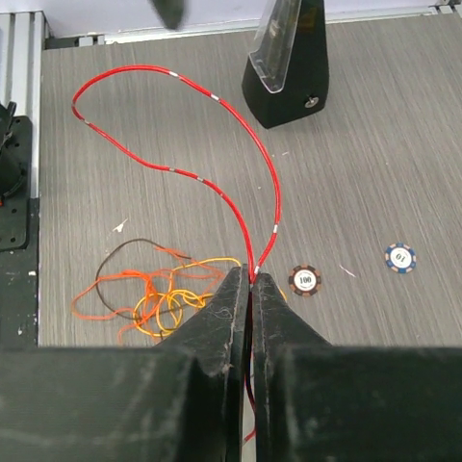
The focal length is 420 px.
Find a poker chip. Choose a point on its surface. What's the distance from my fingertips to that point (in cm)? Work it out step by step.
Where the fingertips would meet: at (249, 279), depth ≈ 14.9 cm
Poker chip: at (305, 276), depth ≈ 51.8 cm
Ahead = object depth - fingertip depth = 51.8 - 14.9 = 36.9 cm
Right of the fingertips ≈ 6.2 cm
Down from the fingertips ≈ 3.8 cm
Total distance = sqrt(ahead^2 + right^2 + down^2) = sqrt(36.9^2 + 6.2^2 + 3.8^2) = 37.6 cm
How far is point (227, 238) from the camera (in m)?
0.54
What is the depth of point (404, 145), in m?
0.61
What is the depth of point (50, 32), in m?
0.70
